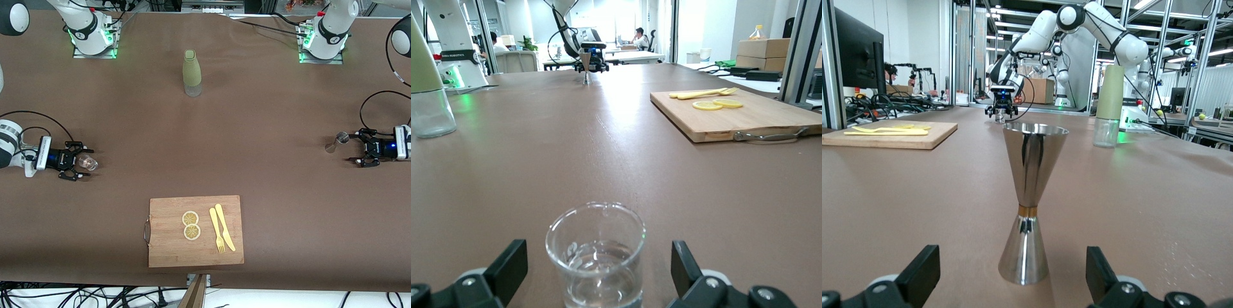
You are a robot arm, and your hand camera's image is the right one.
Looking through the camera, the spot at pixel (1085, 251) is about 232 mm away.
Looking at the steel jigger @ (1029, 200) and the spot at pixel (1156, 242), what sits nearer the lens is the steel jigger @ (1029, 200).
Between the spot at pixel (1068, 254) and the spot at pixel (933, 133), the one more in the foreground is the spot at pixel (1068, 254).
